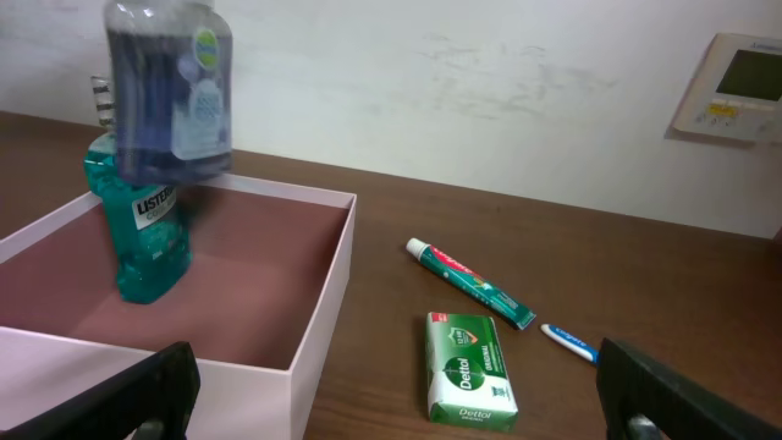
Where should a robot be, left or right of the mouthwash bottle seen at (169, 36), to push it away from the side edge of the picture it's nearest? Left.
For the shortest reach from an image edge to the mouthwash bottle seen at (169, 36), should the arm enter from the right or left edge? Left.
